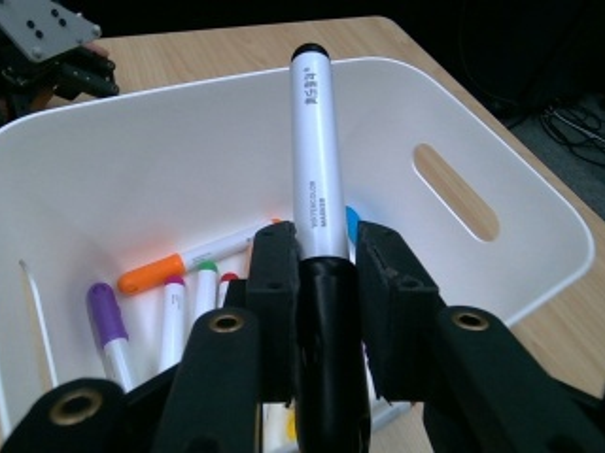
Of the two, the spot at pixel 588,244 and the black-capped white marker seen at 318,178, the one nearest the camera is the black-capped white marker seen at 318,178.
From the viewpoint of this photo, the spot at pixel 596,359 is 339 millimeters away.
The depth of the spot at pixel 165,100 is 216 millimeters.
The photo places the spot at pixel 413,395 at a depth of 74 millimeters.
